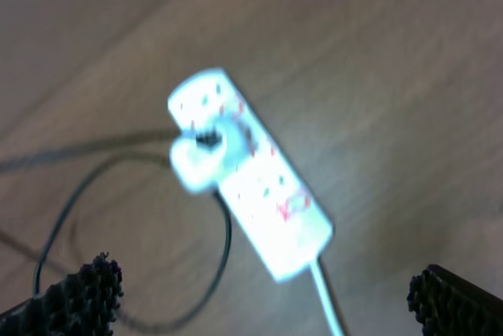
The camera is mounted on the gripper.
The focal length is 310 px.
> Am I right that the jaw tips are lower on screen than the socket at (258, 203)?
yes
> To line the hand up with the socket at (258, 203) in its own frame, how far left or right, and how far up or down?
1.6 centimeters to the left and 7.2 centimeters down
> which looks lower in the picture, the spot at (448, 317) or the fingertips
the spot at (448, 317)
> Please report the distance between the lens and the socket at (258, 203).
around 27.5 centimeters
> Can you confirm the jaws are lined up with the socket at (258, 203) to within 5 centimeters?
no
